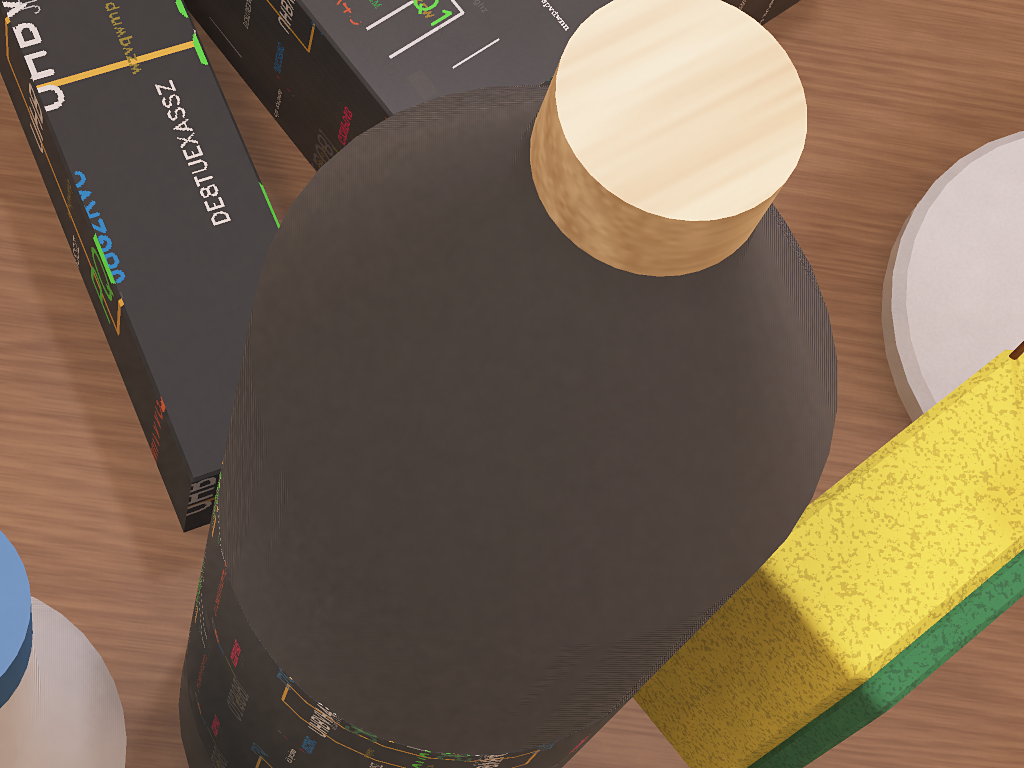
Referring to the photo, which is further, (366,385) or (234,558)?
(234,558)

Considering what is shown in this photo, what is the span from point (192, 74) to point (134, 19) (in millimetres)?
20

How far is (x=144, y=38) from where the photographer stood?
21.97 inches

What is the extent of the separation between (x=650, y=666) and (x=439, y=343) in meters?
0.087

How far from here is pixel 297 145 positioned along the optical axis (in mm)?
598

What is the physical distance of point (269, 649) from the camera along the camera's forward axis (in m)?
0.390

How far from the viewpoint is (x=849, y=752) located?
568mm

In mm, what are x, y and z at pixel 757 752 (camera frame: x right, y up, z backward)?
(47, -71, -442)

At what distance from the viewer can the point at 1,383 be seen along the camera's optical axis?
56.2cm

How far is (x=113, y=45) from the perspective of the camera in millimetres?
556

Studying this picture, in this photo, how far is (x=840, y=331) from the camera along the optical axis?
23.98 inches

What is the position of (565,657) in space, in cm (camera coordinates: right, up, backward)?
(0.8, -3.9, -33.0)

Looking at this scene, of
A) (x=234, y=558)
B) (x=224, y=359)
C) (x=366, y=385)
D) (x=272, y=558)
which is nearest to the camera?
(x=366, y=385)

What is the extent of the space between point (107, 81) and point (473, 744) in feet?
0.764

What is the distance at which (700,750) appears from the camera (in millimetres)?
464

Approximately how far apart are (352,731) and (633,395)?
0.413 ft

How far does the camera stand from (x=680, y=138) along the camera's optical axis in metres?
0.263

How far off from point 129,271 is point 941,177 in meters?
0.224

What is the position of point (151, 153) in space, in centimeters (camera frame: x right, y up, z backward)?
(-8.6, 5.5, -54.7)

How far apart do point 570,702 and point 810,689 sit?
58 mm

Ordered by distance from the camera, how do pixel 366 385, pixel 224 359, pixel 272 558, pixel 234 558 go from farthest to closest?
pixel 224 359 → pixel 234 558 → pixel 272 558 → pixel 366 385
